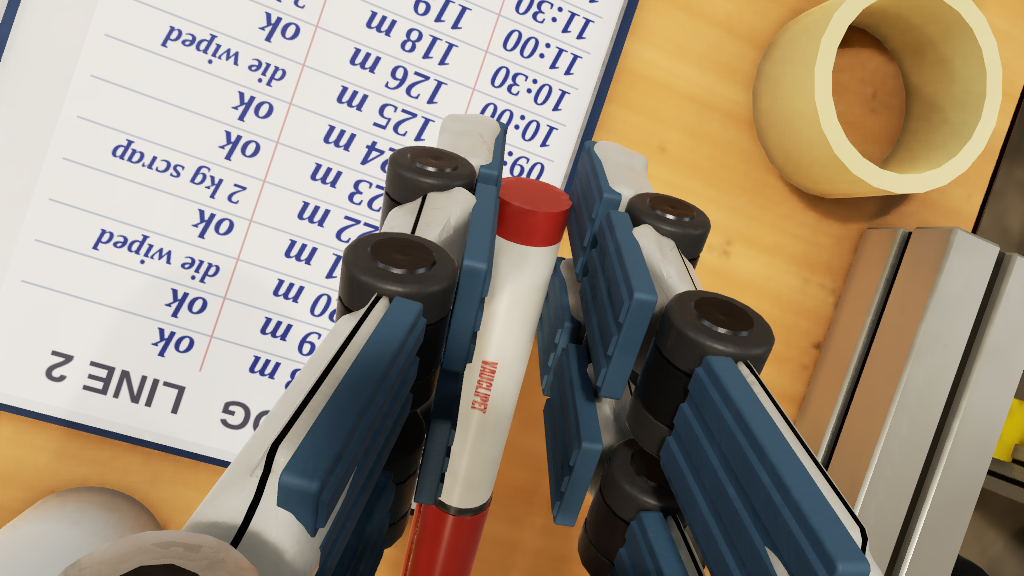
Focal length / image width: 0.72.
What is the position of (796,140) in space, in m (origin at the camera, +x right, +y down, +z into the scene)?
(0.125, -0.065, 0.326)

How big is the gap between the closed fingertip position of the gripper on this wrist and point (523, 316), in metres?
0.018

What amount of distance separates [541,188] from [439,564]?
0.109 m

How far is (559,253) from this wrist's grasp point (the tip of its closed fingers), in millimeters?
188

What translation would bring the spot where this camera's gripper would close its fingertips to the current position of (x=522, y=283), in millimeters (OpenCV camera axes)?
(0, 2, 10)

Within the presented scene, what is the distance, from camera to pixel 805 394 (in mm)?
368

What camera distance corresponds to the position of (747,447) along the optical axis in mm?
81

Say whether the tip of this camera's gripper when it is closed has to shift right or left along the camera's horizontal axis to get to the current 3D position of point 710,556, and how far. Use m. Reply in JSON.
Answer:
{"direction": "right", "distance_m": 0.021}

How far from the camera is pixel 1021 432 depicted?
1.186 meters

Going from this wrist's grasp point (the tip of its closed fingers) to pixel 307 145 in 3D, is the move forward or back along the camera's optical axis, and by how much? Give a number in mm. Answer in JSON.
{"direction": "forward", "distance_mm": 148}

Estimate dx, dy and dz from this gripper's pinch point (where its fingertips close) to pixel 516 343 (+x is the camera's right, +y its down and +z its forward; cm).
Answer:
(-0.1, 1.5, 1.9)

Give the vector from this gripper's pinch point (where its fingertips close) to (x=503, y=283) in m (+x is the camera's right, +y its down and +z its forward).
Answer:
(-0.004, 0.002, 0.011)

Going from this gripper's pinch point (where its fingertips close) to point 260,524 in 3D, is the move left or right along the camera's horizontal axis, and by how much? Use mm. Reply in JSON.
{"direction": "left", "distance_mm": 23}

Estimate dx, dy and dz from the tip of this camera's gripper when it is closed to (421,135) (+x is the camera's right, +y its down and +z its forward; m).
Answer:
(-0.039, -0.060, 0.158)

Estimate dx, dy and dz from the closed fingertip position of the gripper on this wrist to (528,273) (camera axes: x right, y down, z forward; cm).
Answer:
(0.1, 0.0, 0.9)

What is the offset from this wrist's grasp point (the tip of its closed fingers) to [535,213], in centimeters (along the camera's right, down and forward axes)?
(0.3, -1.2, 0.2)

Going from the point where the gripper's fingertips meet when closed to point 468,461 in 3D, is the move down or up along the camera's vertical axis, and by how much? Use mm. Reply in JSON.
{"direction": "down", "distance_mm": 46}

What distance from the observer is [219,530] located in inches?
2.43
